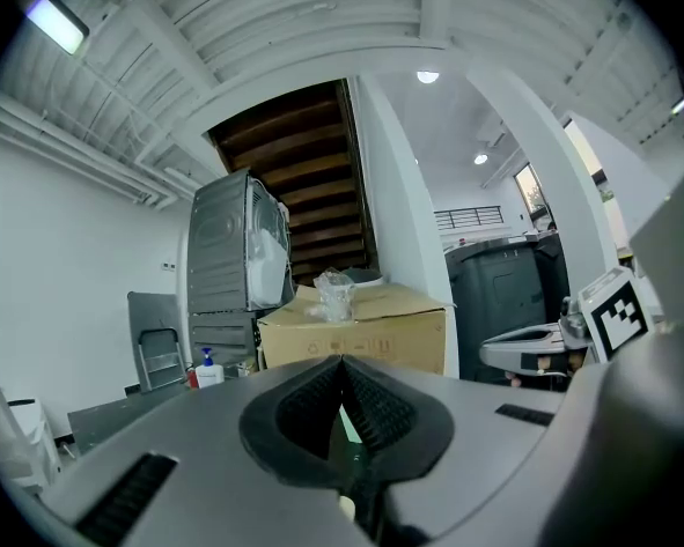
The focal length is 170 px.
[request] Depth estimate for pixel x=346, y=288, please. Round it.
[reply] Approximately 60 cm
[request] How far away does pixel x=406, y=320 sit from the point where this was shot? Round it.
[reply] Approximately 40 cm
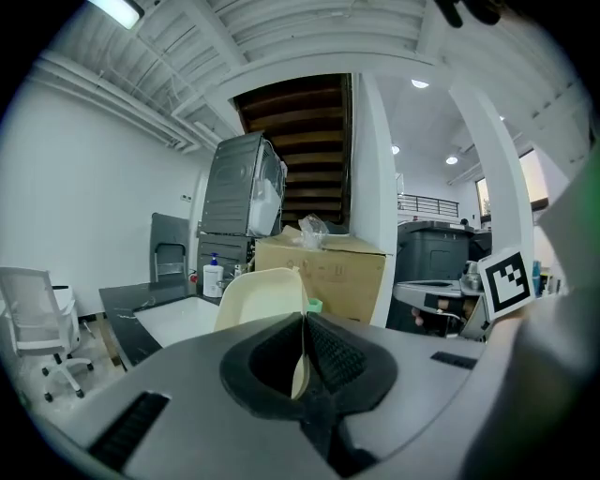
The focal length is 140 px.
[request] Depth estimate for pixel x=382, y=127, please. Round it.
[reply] Approximately 67 cm
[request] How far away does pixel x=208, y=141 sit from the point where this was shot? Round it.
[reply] Approximately 161 cm
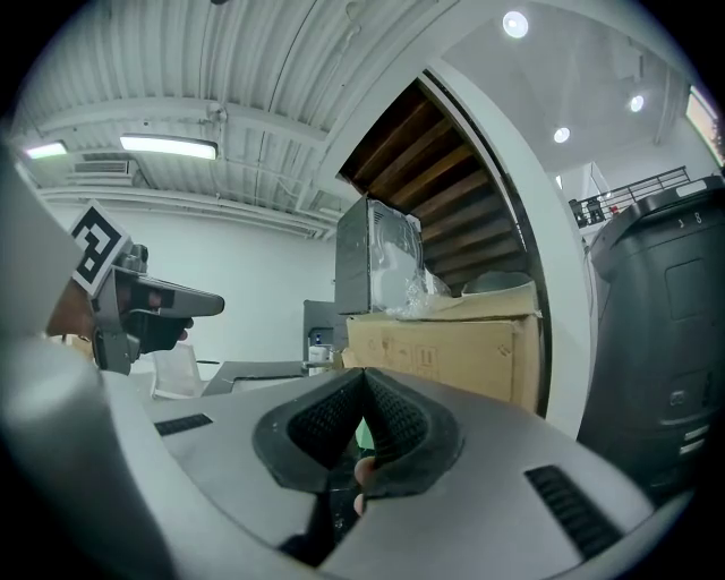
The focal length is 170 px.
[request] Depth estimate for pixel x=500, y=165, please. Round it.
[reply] Approximately 107 cm
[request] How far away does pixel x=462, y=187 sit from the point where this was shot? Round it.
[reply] Approximately 129 cm
